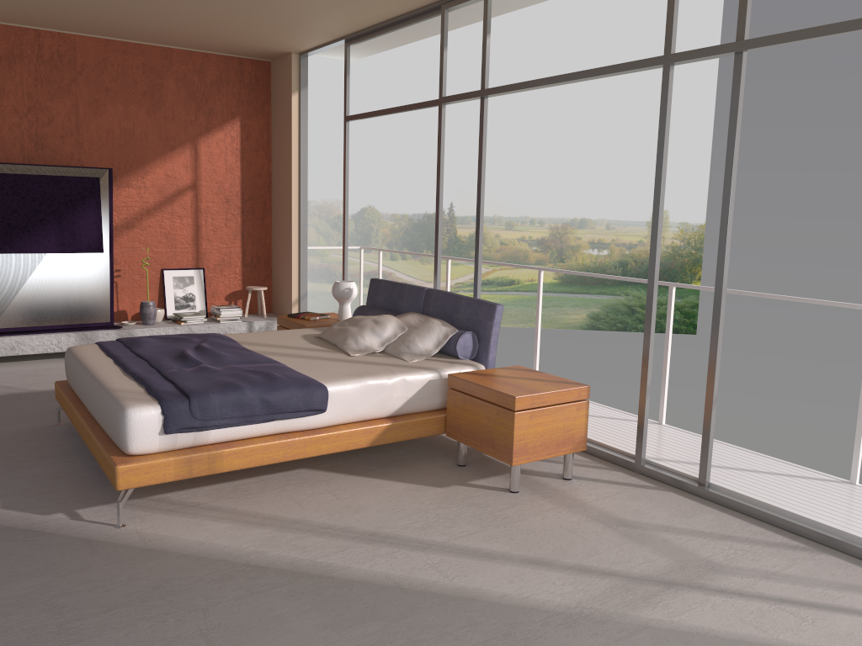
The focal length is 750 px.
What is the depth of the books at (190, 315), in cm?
798.4
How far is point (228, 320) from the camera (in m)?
8.19
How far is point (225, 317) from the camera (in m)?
8.16
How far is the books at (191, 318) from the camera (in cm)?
798.4
